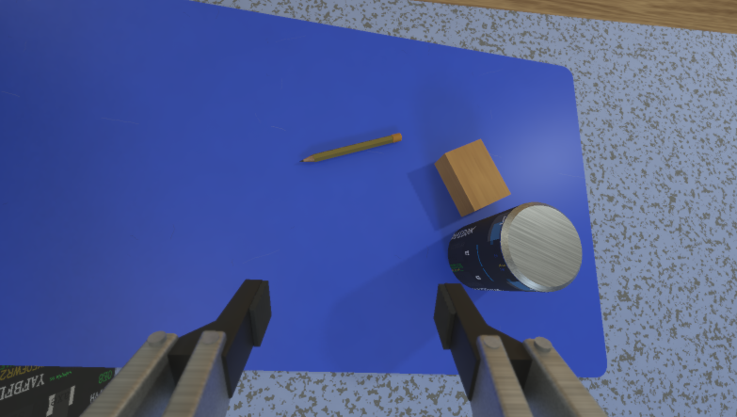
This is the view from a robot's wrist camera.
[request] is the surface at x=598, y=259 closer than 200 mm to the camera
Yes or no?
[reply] no
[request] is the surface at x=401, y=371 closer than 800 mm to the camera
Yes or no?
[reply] yes
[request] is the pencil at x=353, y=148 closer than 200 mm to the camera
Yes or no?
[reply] no
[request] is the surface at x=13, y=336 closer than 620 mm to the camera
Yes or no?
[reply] yes
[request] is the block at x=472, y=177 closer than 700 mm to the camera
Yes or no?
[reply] yes
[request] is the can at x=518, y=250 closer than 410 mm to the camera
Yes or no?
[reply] yes
